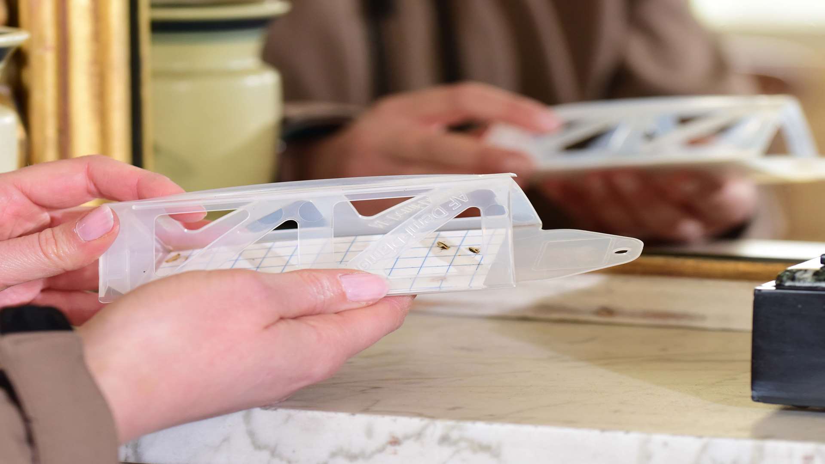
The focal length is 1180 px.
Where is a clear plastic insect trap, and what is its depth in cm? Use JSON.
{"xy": [355, 236], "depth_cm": 57.9}
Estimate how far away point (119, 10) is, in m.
0.780
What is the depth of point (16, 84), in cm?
76.5
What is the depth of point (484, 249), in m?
0.565
